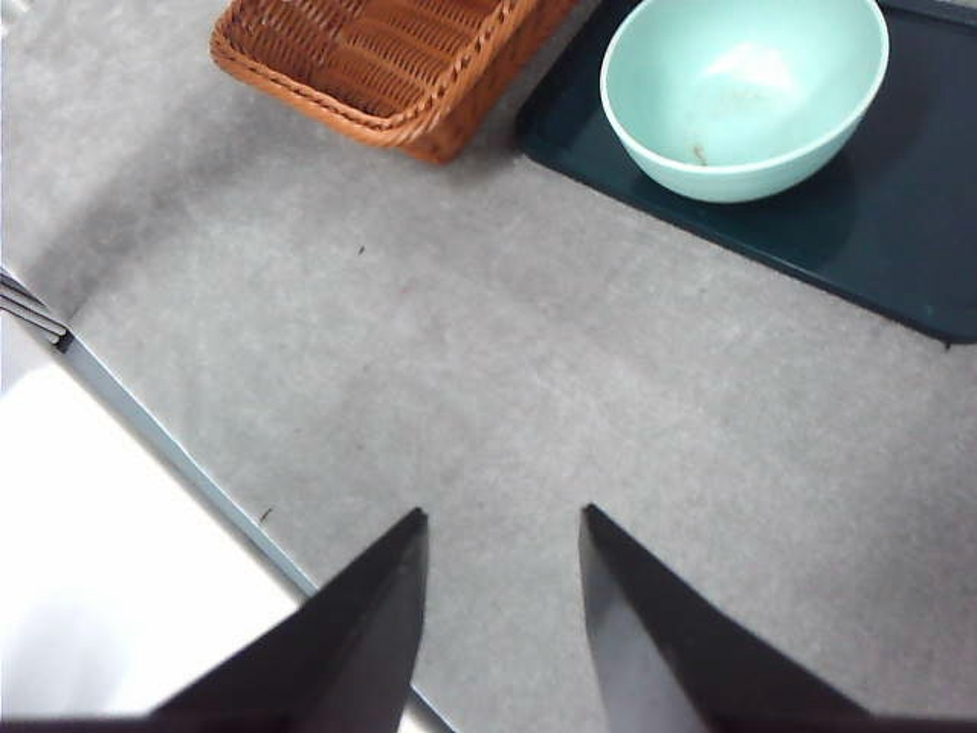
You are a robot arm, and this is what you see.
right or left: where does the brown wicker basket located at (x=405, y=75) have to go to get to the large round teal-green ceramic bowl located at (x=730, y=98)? Right
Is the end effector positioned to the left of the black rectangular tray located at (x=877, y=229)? Yes
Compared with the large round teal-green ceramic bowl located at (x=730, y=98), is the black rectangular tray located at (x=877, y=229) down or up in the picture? Down
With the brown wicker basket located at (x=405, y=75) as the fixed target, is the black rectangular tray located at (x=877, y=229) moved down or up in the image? Up
